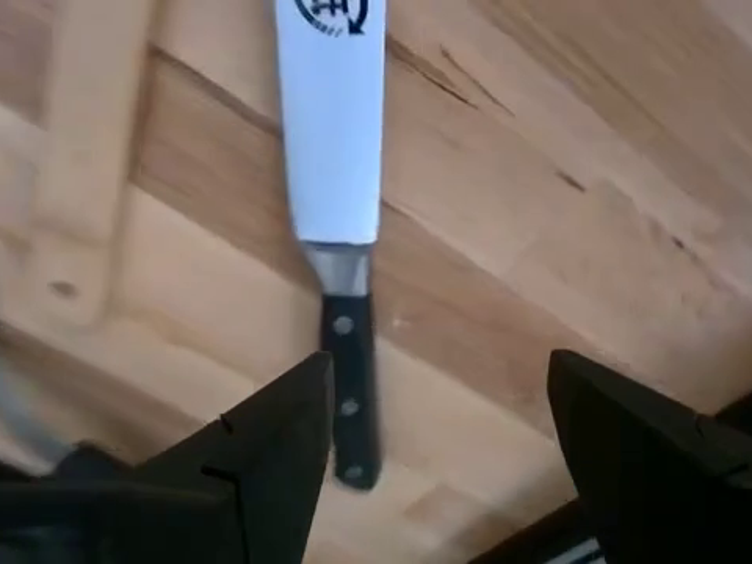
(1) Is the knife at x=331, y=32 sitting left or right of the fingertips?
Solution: Left.
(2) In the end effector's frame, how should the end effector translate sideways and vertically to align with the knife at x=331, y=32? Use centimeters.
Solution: Left: 2.7 centimeters / up: 6.9 centimeters.
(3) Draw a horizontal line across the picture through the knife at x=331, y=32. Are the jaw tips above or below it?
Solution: Below.
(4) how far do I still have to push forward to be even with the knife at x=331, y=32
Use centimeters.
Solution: Approximately 3.7 centimeters.
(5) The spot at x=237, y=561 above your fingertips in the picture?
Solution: No.
